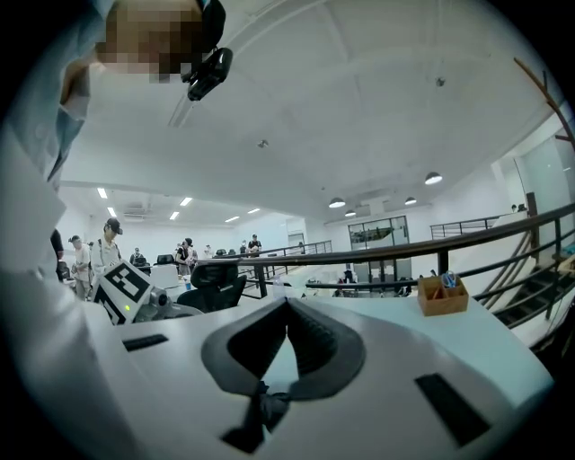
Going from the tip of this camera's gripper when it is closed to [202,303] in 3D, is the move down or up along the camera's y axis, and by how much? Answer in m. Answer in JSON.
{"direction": "down", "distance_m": 0.327}

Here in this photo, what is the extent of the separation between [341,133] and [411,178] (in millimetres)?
3809

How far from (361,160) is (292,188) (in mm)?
2263

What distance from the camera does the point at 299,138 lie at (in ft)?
8.854

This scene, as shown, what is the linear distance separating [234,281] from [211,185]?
2.285 m

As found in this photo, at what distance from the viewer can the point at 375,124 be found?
2.212 meters

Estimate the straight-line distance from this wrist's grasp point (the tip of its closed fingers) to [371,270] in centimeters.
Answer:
826.9

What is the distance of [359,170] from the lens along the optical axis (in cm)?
387.0

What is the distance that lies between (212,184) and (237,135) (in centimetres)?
114.0

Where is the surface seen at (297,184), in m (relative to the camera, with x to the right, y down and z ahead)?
(0.225, -1.530, 4.429)

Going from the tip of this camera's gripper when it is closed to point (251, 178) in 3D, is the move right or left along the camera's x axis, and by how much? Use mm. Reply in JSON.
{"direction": "left", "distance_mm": 944}

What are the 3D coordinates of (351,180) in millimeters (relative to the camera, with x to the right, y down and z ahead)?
(2142, -1770, 4420)

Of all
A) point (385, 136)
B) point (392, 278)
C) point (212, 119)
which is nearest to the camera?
point (212, 119)

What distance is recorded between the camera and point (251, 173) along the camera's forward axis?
9.937 feet

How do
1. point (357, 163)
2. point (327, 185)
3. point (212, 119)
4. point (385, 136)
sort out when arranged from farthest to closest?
point (327, 185) → point (357, 163) → point (385, 136) → point (212, 119)

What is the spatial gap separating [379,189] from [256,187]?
4.997 m

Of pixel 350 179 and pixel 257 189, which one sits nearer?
pixel 257 189

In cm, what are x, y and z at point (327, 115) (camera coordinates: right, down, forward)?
(70.3, -222.5, 212.7)

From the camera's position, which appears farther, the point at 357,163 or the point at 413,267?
the point at 413,267

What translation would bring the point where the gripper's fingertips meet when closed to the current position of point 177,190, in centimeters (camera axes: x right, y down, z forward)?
(-188.6, -72.1, 172.1)

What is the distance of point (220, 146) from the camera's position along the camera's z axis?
7.653 ft

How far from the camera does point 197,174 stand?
2079 millimetres

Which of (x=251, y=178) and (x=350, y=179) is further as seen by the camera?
(x=350, y=179)

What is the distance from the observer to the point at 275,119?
214.0cm

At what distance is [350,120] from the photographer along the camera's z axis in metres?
2.218

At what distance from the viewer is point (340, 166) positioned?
3.743m

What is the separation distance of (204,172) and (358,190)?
5334 millimetres
